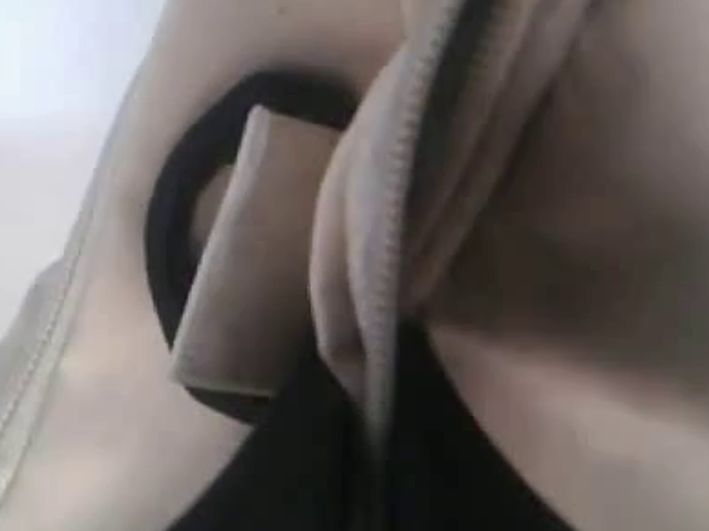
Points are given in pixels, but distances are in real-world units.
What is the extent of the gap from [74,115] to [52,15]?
0.208 ft

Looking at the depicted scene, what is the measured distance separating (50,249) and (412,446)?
0.434 metres

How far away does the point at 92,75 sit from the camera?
454mm

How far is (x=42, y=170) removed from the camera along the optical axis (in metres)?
0.493

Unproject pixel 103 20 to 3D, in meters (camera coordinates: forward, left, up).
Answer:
(0.443, 0.127, 0.123)

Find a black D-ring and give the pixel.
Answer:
(183,225)

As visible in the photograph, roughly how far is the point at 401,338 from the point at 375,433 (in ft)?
0.046

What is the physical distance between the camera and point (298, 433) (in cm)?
9.1

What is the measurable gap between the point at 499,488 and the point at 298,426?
0.021m

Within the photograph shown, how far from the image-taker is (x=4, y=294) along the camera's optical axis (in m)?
0.523

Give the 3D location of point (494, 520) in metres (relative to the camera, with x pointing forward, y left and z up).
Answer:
(0.077, -0.011, -0.021)

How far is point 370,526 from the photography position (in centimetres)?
10.7

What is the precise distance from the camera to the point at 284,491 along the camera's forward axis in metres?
0.081

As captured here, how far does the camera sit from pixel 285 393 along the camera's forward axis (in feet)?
0.324

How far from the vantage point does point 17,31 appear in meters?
0.514
